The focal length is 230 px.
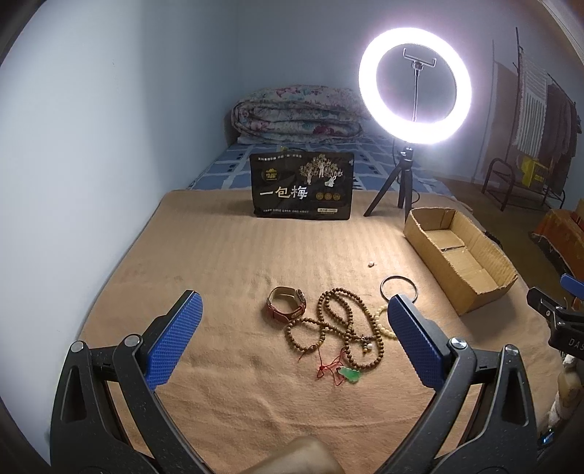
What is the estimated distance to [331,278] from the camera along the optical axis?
0.387 m

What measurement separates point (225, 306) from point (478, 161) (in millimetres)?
2464

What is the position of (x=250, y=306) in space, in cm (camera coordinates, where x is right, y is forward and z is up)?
(-6.6, 33.7, -12.0)

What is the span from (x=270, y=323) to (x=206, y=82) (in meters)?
0.969

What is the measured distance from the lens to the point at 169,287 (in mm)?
356

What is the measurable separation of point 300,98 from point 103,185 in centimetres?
99.1

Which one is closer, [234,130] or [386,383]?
[386,383]

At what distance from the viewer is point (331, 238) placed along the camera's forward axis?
1.576ft

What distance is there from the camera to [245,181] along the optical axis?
748 mm

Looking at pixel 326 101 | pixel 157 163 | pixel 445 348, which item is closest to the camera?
pixel 445 348

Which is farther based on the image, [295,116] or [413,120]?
[295,116]

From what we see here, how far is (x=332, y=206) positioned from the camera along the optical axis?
52.5cm

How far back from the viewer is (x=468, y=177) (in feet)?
5.616

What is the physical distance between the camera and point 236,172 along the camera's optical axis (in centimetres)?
83.1

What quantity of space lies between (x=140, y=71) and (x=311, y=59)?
1223 millimetres

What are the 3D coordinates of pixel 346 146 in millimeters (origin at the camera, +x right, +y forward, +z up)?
(297, 1147, 458)

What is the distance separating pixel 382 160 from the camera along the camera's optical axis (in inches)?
38.79

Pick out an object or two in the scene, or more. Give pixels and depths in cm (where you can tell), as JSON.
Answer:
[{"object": "tan blanket", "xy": [226, 263], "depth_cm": 41.5}, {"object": "folded quilt", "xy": [298, 113], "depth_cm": 107.5}, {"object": "black snack bag", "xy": [302, 186], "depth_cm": 51.9}, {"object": "long wooden bead string", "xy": [339, 328]}, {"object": "watch", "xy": [287, 307], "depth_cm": 33.7}]
